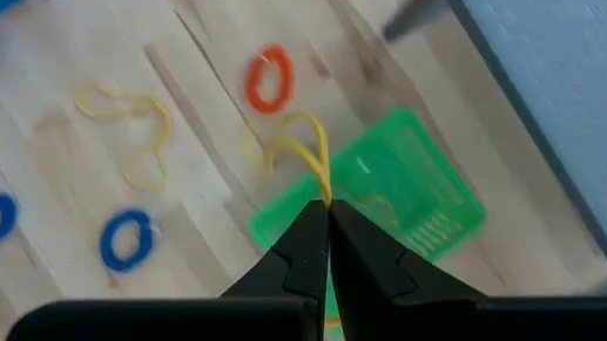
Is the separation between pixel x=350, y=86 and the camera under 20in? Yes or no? Yes.
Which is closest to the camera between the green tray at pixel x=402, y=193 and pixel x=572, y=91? Pixel x=572, y=91.
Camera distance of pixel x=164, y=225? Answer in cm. 35.3cm.
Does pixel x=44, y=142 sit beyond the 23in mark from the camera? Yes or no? No.
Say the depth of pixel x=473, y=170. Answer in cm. 36.1cm.
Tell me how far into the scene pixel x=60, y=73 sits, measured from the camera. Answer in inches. 13.3in.
